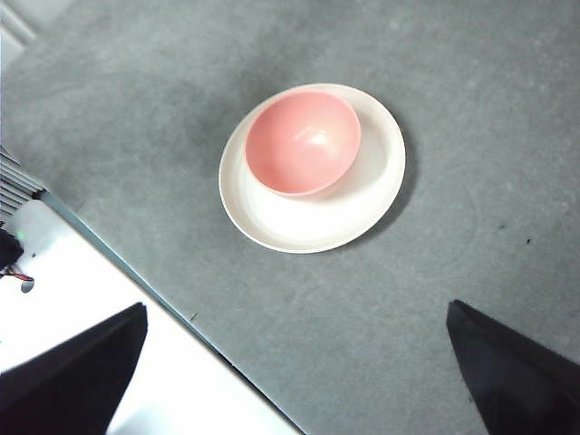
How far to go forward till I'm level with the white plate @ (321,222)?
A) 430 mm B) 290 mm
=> B
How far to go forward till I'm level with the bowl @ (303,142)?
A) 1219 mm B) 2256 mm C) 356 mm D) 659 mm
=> C
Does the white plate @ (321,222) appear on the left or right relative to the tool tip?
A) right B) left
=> A
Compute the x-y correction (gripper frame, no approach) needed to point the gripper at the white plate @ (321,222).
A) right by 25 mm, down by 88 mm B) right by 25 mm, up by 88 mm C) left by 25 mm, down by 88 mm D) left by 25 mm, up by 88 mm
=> A
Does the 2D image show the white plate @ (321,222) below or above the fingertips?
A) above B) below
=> A
